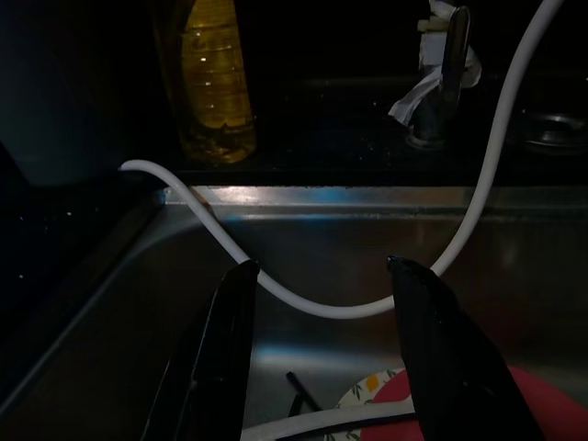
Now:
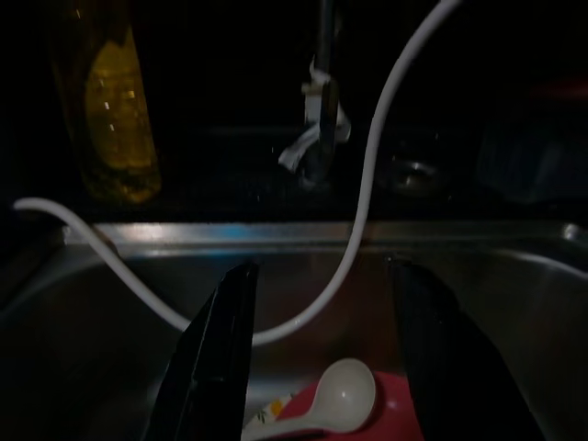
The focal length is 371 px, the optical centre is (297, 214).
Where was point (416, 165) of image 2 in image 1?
[557, 118]
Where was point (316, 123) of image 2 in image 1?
[437, 66]
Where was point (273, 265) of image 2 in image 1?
[376, 233]
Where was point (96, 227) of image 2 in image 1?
[194, 189]
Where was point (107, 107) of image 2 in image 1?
[204, 63]
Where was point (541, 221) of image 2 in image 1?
out of view
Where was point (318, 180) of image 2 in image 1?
[430, 138]
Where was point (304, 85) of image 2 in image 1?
[421, 22]
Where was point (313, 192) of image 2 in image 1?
[424, 152]
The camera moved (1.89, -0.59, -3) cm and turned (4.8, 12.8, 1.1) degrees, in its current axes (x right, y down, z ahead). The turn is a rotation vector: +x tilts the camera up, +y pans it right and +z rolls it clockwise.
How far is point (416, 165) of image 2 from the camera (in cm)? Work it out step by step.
Same point in image 1: (557, 118)
Lens distortion: small
Without the rotation = (557, 118) rotated by (-4.8, -12.8, -1.1) degrees = (444, 156)
Disparity in x = 444 - 416 = 28 px
Pixels from centre = 444 - 297 = 147 px
Depth = (focal length × move right - pixels from centre × move ahead) / disparity = (371 × 1.89 - 147 × (-3)) / 28 = (701.19 - (-441)) / 28 = 1142.19 / 28 = 40.8 cm
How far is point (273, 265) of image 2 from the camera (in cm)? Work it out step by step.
Same point in image 1: (376, 233)
Lens distortion: small
Without the rotation = (376, 233) rotated by (-4.8, -12.8, -1.1) degrees = (293, 263)
Disparity in x = 293 - 273 = 20 px
Pixels from centre = 293 - 297 = -4 px
Depth = (focal length × move right - pixels from centre × move ahead) / disparity = (371 × 1.89 - (-4) × (-3)) / 20 = (701.19 - 12) / 20 = 689.19 / 20 = 34.5 cm
